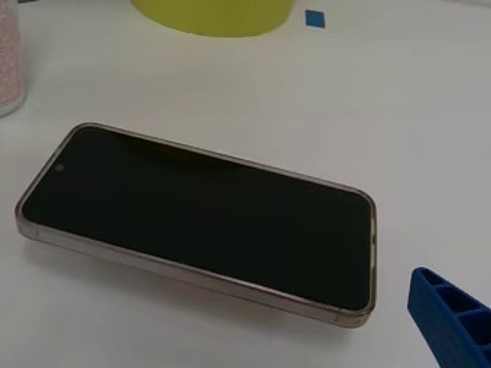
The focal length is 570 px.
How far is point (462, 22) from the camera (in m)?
0.59
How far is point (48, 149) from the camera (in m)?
0.35
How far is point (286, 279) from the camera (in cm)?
24.1
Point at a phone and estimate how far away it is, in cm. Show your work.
Pixel: (256, 233)
Opposite edges: (41, 172), (375, 264)
Size in the image = √((375 − 41)² + (264 − 172)²) = 346 px
Actual size ≈ 16.2 cm
Depth = focal length × actual size / size in the image = 570 × 16.2 / 346 = 26.7 cm
